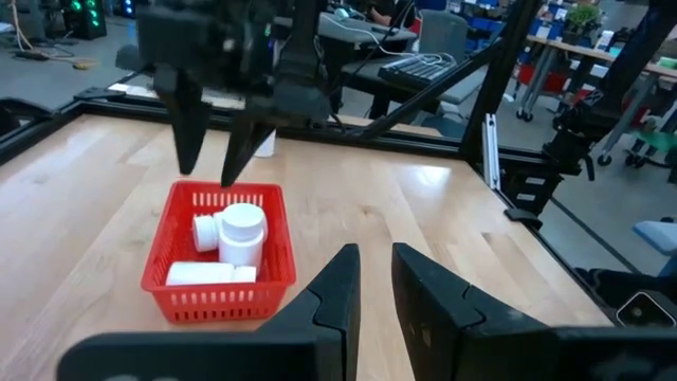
If each were laid down on its own shelf, which would need the shorter shelf, the red basket at 234,301 or the round white cap at 243,216? -> The round white cap
For a person standing where the camera is and facing the same way, which hand, left or right, is nearer to the red basket at 234,301? -> Left
